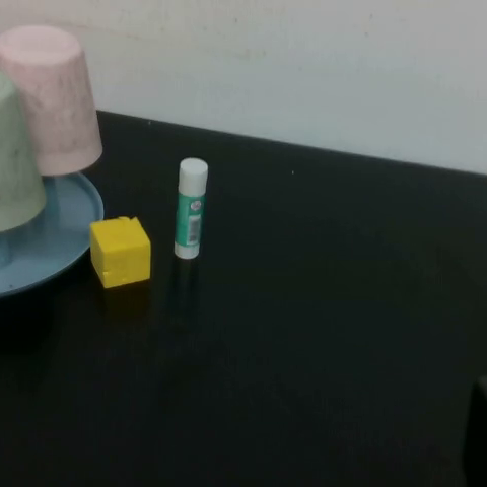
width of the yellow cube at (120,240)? 1.5 inches
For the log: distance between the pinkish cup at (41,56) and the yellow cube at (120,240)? 4.4 inches
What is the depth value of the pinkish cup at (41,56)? 12.8 inches
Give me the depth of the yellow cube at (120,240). 14.7 inches
